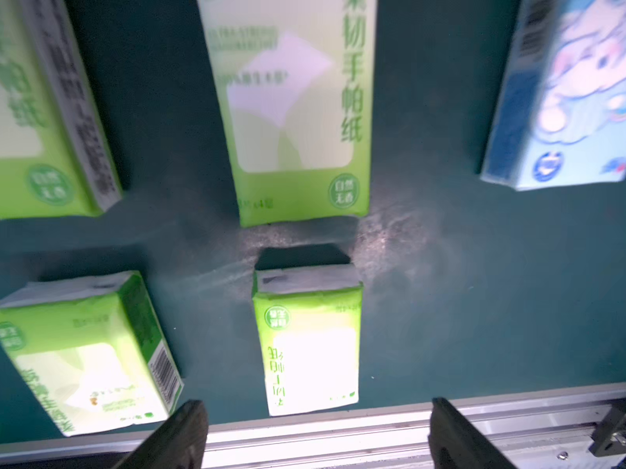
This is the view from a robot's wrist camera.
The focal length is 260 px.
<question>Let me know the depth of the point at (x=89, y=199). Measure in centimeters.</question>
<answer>I'd say 9.4 cm.</answer>
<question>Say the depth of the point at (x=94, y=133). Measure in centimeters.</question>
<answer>About 10.1 cm.</answer>
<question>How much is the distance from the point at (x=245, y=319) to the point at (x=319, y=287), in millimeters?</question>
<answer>approx 56 mm</answer>
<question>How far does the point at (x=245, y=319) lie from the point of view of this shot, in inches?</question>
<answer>About 6.1 in.</answer>
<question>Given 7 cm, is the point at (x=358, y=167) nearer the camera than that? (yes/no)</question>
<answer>No</answer>
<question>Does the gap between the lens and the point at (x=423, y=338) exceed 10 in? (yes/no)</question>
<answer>No</answer>
